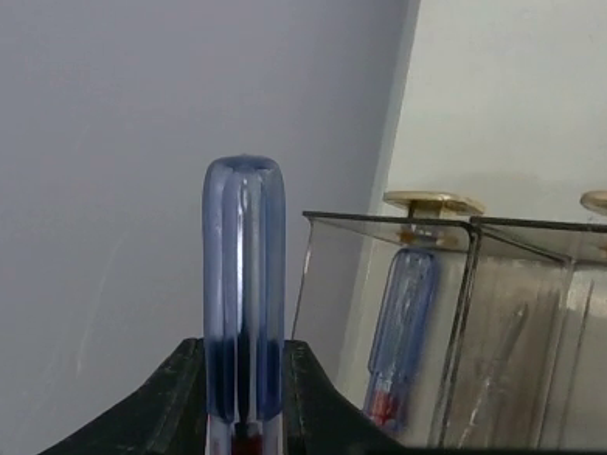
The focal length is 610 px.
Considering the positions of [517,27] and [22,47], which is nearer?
[22,47]

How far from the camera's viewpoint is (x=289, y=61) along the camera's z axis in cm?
31.5

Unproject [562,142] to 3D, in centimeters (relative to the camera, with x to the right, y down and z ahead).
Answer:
(9.8, -3.2, 24.0)

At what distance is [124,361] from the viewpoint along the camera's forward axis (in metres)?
0.273

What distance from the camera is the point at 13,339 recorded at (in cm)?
24.3

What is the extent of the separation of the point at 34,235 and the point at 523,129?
205mm

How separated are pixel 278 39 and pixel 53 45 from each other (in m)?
0.111

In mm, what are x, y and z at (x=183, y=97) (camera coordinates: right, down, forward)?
(-55, -59, 283)

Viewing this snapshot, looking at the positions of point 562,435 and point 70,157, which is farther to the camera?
point 70,157

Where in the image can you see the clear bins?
(544,326)

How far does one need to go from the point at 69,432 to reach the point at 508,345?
0.191m

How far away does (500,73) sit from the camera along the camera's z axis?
26.9 cm

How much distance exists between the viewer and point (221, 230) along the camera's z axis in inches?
4.77

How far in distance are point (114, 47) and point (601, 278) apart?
0.697 feet

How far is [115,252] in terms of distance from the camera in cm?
26.8

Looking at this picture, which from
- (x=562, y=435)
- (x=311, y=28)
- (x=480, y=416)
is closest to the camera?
(x=562, y=435)

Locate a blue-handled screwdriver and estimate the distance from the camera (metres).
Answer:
[242,297], 0.121 metres

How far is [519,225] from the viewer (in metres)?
0.181

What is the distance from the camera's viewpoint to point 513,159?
0.836ft
